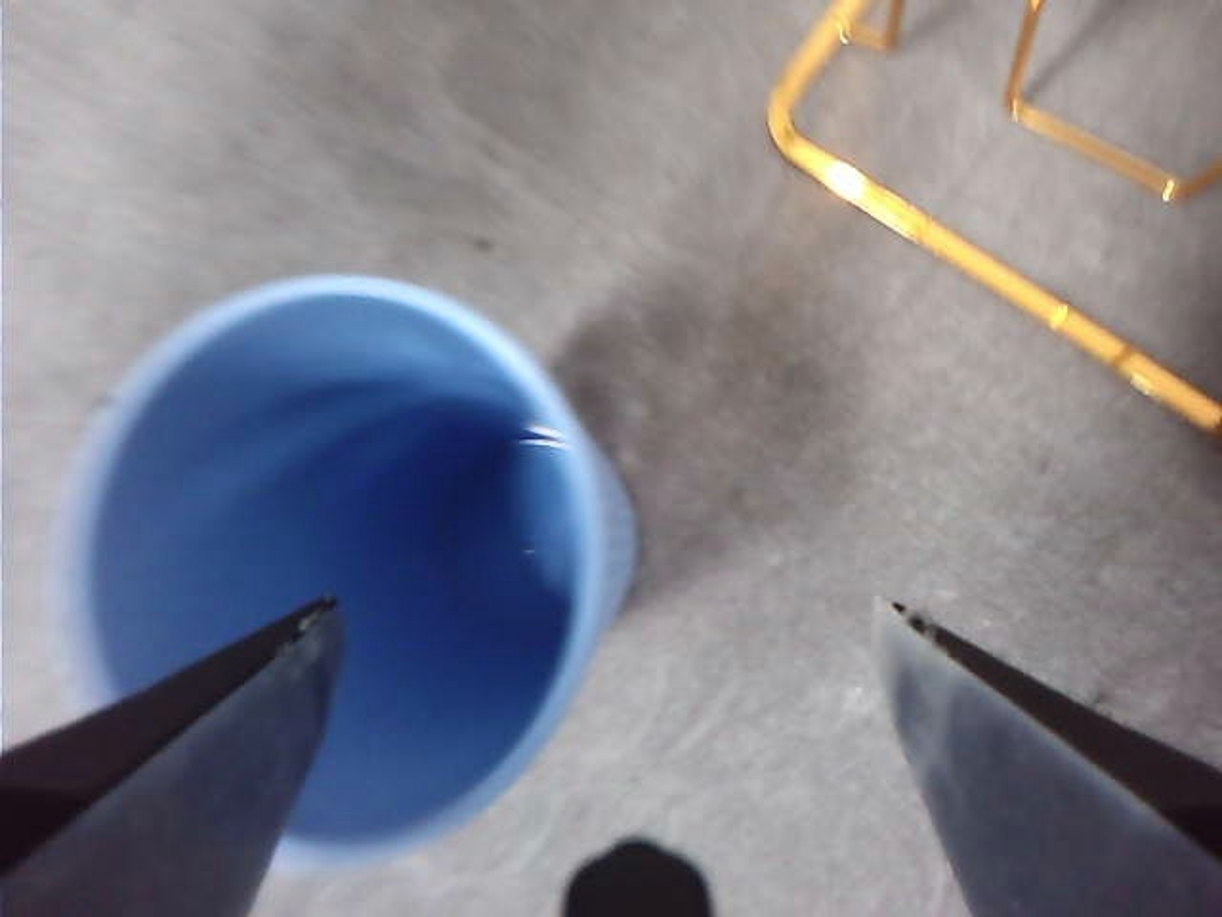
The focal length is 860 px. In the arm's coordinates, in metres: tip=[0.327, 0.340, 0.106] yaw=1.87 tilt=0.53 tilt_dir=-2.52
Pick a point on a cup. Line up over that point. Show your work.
Cup: at (340, 438)
Where the gripper would land: (625, 621)
Error right in the image ≈ -0.064 m
Error up in the image ≈ 0.033 m
Image right, in the arm's axes = (cos(yaw), sin(yaw)) = (cos(1.87), sin(1.87)) = (-0.295, 0.956)
Image up, in the arm's axes = (-sin(yaw), cos(yaw)) = (-0.956, -0.295)
Move = error right × image right + error up × image up = -0.064 × (-0.295, 0.956) + 0.033 × (-0.956, -0.295) = (-0.013, -0.071) m
Target = tip + move = (0.327, 0.340) + (-0.013, -0.071) = (0.314, 0.269) m
Length of the move = √((-0.013)² + (-0.071)²) = 0.072 m
Already lined up (within 0.02 m)? 0.072 ≥ 0.02, so no
